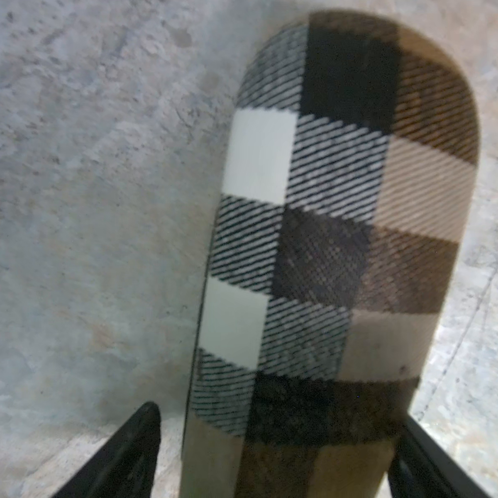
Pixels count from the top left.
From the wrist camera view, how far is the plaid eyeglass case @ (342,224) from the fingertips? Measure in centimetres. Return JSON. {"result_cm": 7.0}
